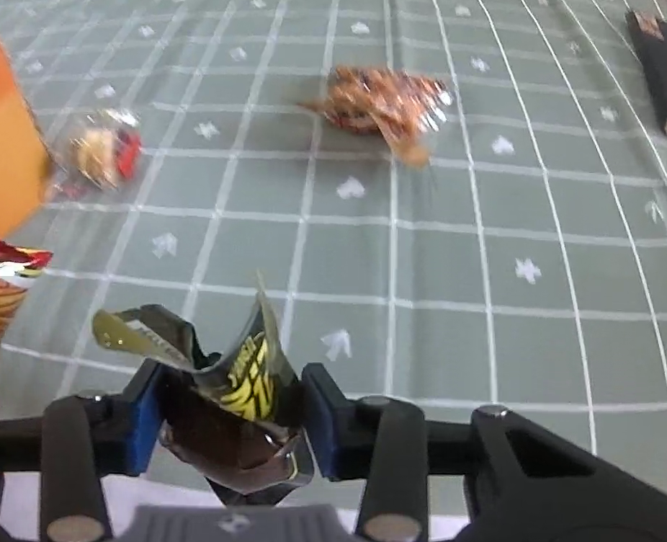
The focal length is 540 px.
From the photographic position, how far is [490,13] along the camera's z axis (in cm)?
44.3

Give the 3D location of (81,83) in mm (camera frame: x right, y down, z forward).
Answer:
(-196, -150, 378)

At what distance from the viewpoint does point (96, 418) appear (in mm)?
87

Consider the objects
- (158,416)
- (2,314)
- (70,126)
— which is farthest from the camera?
(70,126)

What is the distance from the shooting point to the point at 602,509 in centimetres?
6.1

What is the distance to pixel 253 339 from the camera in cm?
12.3

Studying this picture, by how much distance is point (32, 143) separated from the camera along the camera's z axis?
0.265 meters

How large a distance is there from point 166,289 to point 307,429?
0.521ft

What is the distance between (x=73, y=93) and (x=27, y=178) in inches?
5.17

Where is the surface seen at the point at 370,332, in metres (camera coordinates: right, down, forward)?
(0.017, 0.027, 0.242)

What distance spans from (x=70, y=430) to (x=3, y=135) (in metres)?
0.237

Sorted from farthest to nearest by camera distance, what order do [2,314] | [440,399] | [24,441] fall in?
[440,399] → [2,314] → [24,441]

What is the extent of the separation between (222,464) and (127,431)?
0.036m

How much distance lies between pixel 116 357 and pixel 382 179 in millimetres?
171

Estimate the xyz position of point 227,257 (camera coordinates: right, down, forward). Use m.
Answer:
(-0.053, -0.007, 0.268)

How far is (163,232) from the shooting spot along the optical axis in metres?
0.279

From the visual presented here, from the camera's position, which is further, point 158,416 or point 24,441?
point 158,416

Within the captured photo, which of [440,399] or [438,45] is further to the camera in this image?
[438,45]

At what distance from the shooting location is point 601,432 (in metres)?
0.210

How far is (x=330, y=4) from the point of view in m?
0.451

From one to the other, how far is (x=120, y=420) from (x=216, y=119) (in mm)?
283

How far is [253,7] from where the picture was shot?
44.9cm

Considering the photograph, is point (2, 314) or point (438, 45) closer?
point (2, 314)
